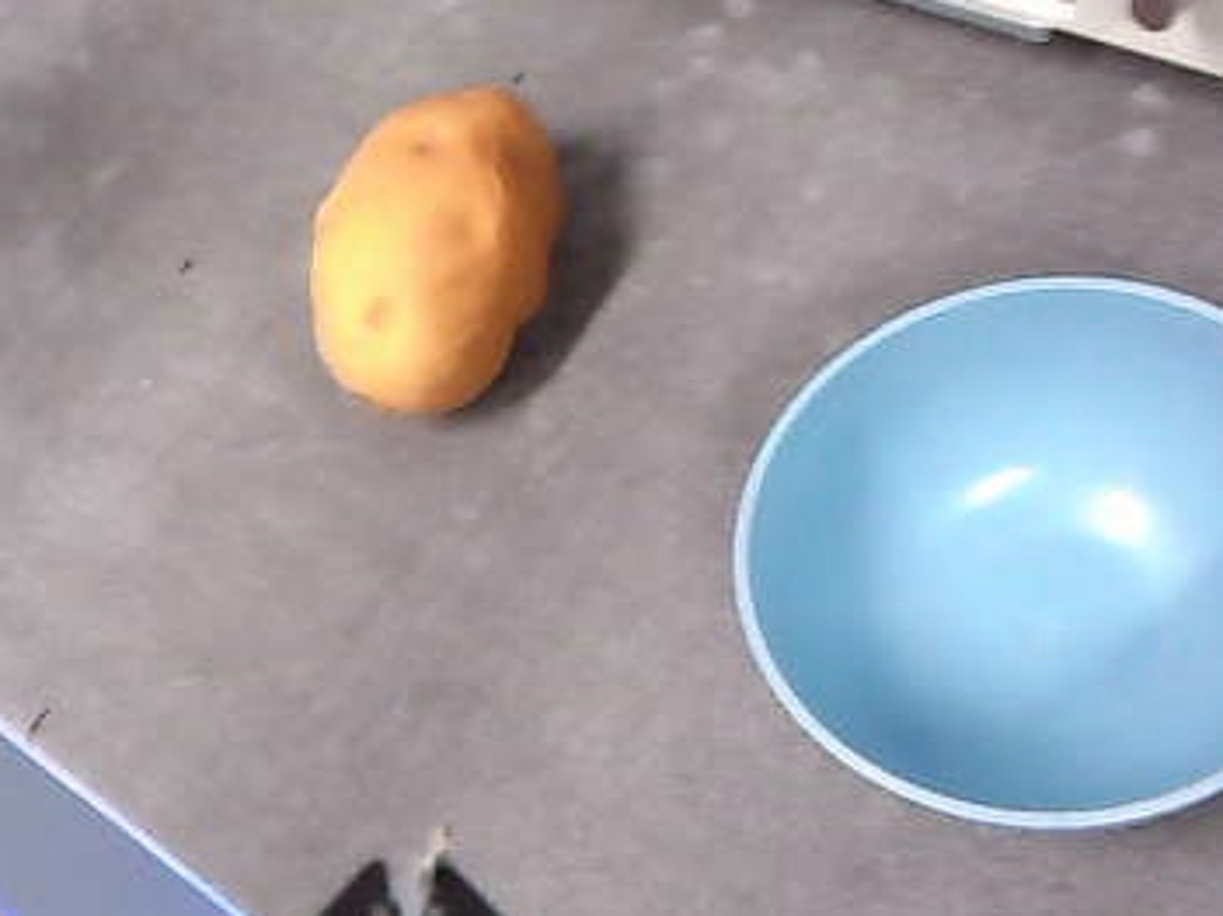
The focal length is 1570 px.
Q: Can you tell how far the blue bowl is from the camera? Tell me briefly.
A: That's 37.1 cm.
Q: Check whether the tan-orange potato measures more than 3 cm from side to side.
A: Yep.
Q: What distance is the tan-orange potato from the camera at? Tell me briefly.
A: Estimated at 41.7 cm.
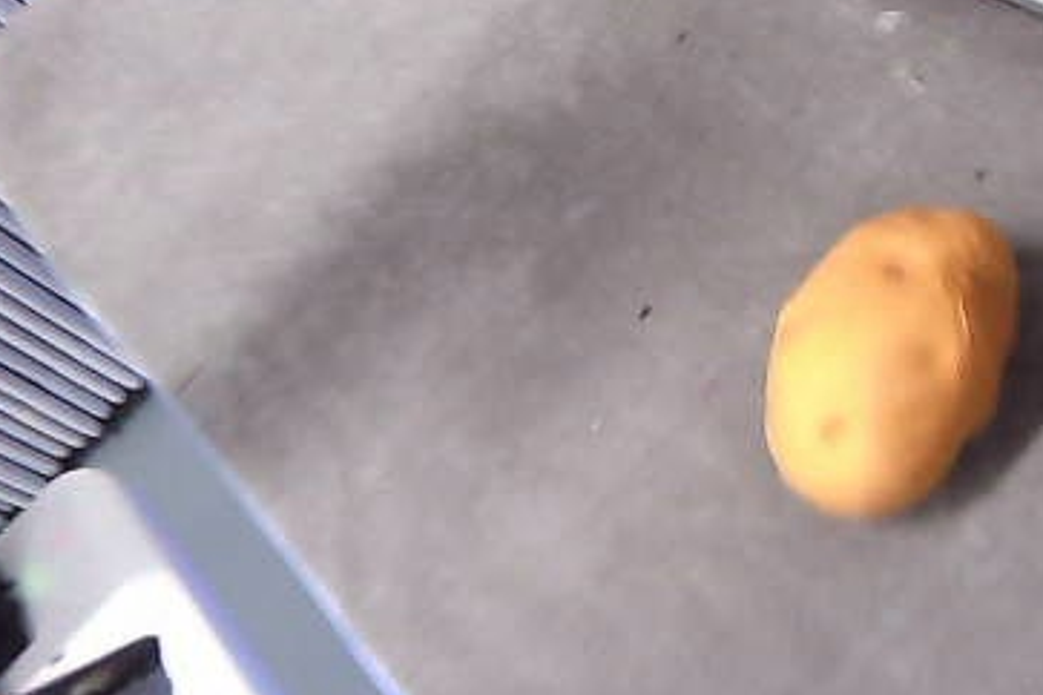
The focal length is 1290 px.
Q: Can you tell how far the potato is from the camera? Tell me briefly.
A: That's 35.1 cm.
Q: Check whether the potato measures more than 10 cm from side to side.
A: Nope.
